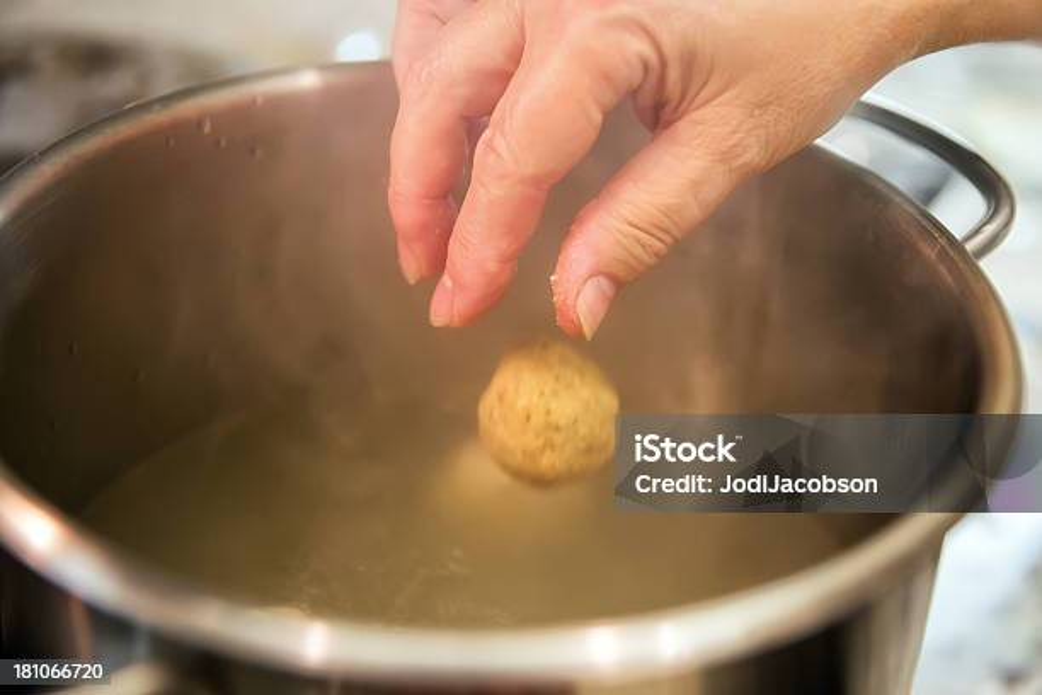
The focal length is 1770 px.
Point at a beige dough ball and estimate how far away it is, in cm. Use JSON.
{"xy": [549, 413], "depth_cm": 47.4}
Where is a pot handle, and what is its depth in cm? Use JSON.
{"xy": [957, 162], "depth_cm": 50.1}
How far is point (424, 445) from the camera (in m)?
0.589
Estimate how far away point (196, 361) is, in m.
0.571
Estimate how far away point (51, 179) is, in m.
0.482
